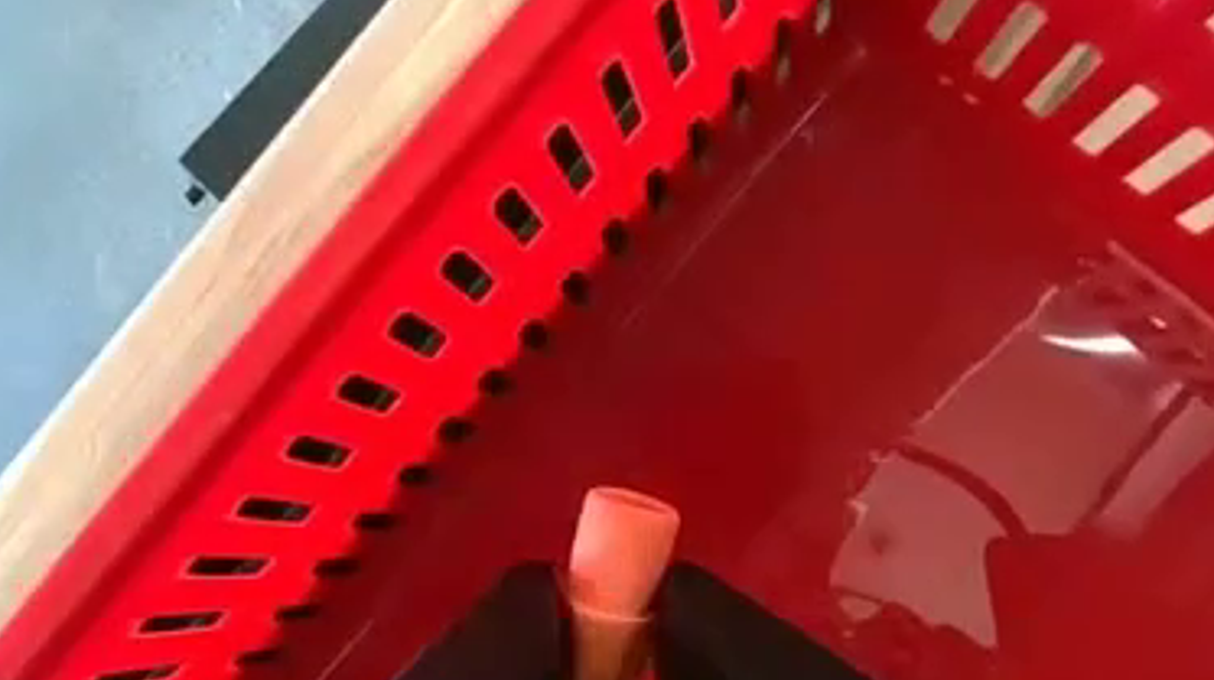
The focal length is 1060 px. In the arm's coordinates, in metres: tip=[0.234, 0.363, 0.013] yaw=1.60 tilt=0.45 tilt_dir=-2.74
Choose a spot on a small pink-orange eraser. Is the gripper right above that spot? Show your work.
Small pink-orange eraser: at (613, 587)
Going straight down, the gripper lands at: (621, 615)
Gap right in the image ~ 0.001 m
Gap up in the image ~ 0.004 m
Image right, in the arm's axes = (cos(yaw), sin(yaw)) = (cos(1.60), sin(1.60)) = (-0.029, 1.000)
Image up, in the arm's axes = (-sin(yaw), cos(yaw)) = (-1.000, -0.029)
Move = gap right * image right + gap up * image up = 0.001 * (-0.029, 1.000) + 0.004 * (-1.000, -0.029) = (-0.004, 0.001) m
Target = tip + move = (0.234, 0.363) + (-0.004, 0.001) = (0.230, 0.364) m
Distance to move = sqrt((-0.004)**2 + 0.001**2) = 0.004 m
Lined up (within 0.02 m)? 0.004 < 0.02, so yes
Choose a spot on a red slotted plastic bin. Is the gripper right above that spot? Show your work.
Red slotted plastic bin: at (1039, 326)
Going straight down, the gripper lands at: (621, 615)
Gap right in the image ~ 0.048 m
Gap up in the image ~ 0.032 m
Image right, in the arm's axes = (cos(yaw), sin(yaw)) = (cos(1.60), sin(1.60)) = (-0.029, 1.000)
Image up, in the arm's axes = (-sin(yaw), cos(yaw)) = (-1.000, -0.029)
Move = gap right * image right + gap up * image up = 0.048 * (-0.029, 1.000) + 0.032 * (-1.000, -0.029) = (-0.033, 0.047) m
Target = tip + move = (0.234, 0.363) + (-0.033, 0.047) = (0.201, 0.410) m
Distance to move = sqrt((-0.033)**2 + 0.047**2) = 0.057 m
Lined up (within 0.02 m)? 0.057 >= 0.02, so no
